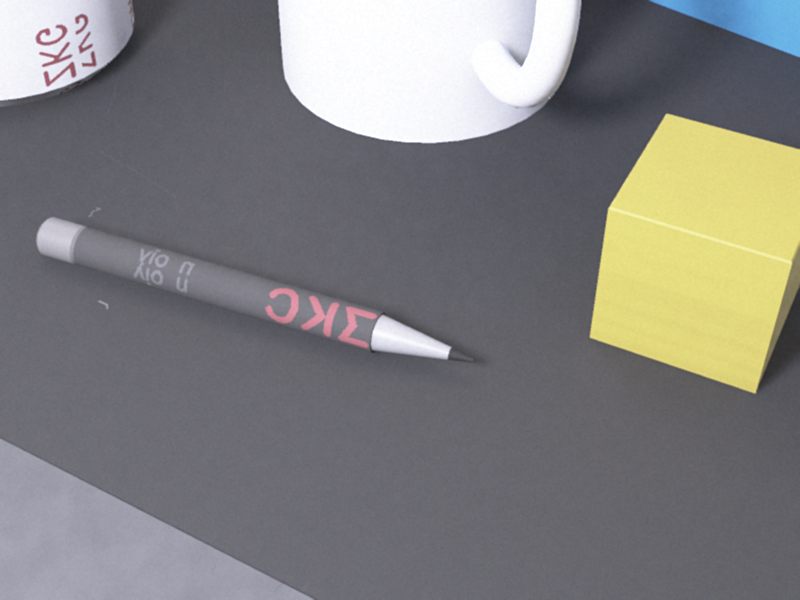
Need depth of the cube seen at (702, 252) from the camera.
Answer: 25.9 centimeters
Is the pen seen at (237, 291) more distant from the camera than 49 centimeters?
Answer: No
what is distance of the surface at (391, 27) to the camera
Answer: 32.1 centimeters
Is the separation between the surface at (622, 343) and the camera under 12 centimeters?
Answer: No
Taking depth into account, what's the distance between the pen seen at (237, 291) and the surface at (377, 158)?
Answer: 6.9 centimeters
